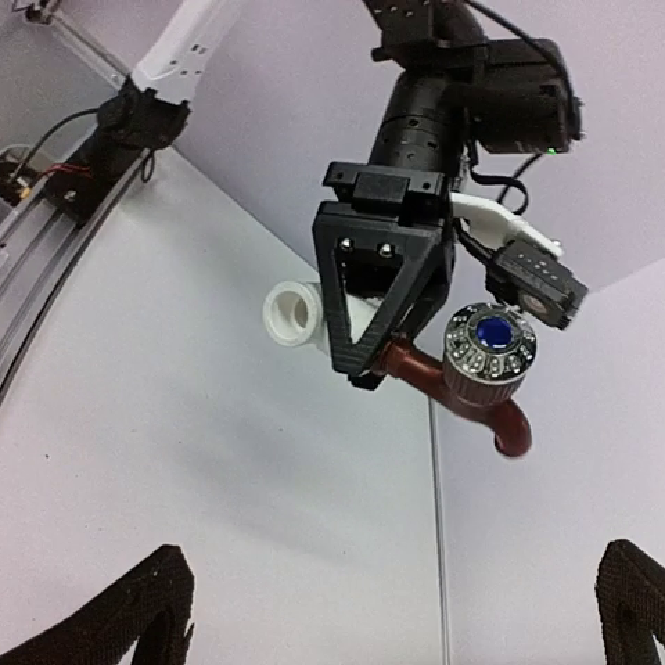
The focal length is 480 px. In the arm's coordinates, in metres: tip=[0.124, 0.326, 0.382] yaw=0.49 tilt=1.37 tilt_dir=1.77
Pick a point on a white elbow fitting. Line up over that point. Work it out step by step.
White elbow fitting: at (295, 316)
Spot straight below the gripper: (11, 592)
Offset right in the picture ≈ 0.018 m
Offset up in the picture ≈ 0.139 m
Picture right, in the arm's axes = (cos(yaw), sin(yaw)) = (cos(0.49), sin(0.49)) = (0.882, 0.471)
Picture up, in the arm's axes = (-sin(yaw), cos(yaw)) = (-0.471, 0.882)
Move = offset right · picture right + offset up · picture up = 0.018 · (0.882, 0.471) + 0.139 · (-0.471, 0.882) = (-0.050, 0.131) m
Target = tip + move = (0.124, 0.326) + (-0.050, 0.131) = (0.074, 0.457) m
Distance to move = √((-0.050)² + 0.131²) = 0.140 m
Lined up before the move (within 0.02 m)? 0.140 ≥ 0.02, so no
